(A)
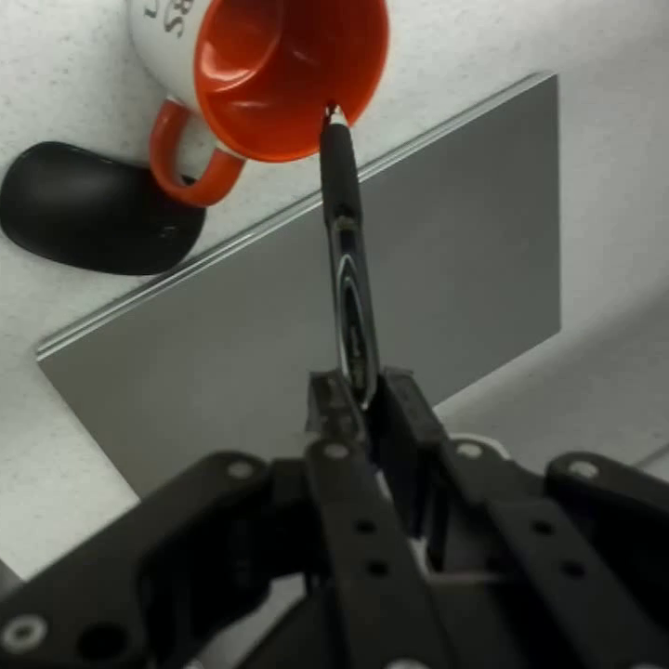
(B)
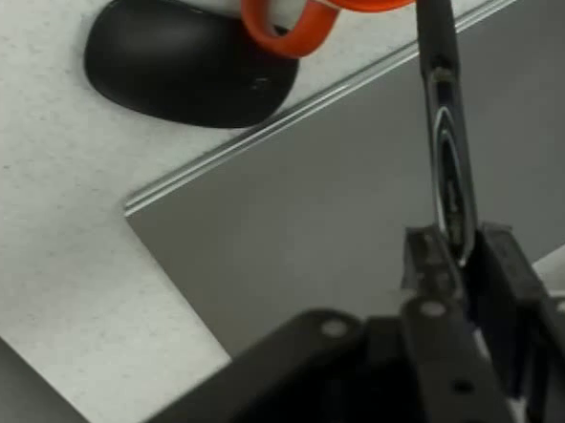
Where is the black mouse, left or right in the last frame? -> left
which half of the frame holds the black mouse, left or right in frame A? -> left
